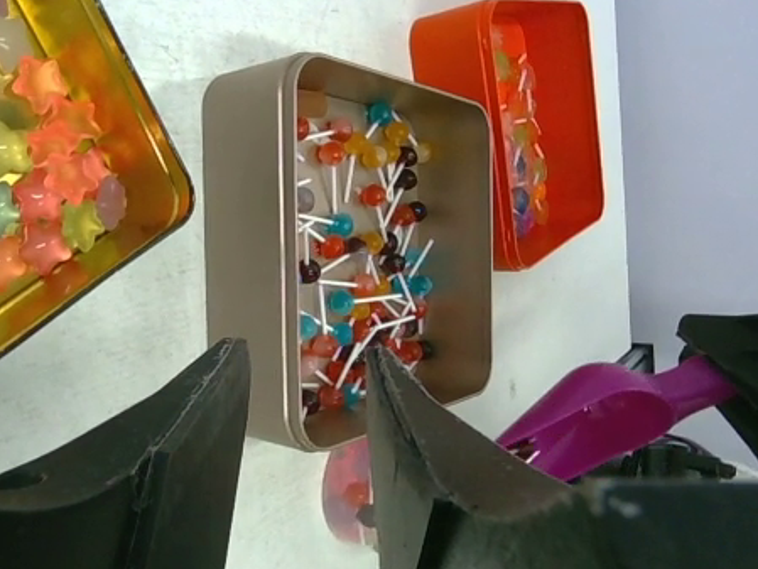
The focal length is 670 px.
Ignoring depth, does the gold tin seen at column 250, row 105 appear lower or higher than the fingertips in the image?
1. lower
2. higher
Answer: 2.
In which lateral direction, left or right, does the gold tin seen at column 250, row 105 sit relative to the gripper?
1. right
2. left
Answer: 2.
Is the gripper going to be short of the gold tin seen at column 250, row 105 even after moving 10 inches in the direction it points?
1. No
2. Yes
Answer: 1.
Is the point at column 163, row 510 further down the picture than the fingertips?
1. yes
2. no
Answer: 1.
